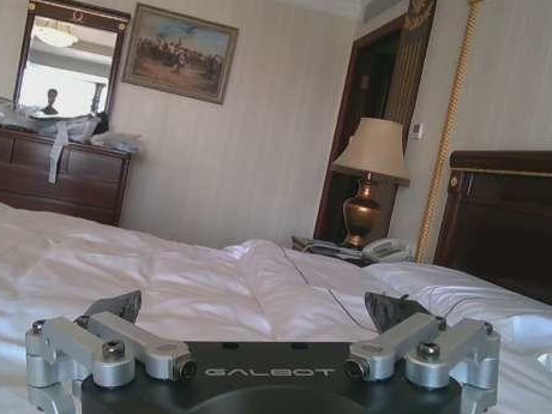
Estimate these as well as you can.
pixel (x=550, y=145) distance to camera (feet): 6.0
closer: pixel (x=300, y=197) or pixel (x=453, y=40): pixel (x=453, y=40)
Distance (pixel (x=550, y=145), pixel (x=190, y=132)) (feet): 8.4
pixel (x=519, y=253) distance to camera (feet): 6.0
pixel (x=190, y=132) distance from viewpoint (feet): 12.2
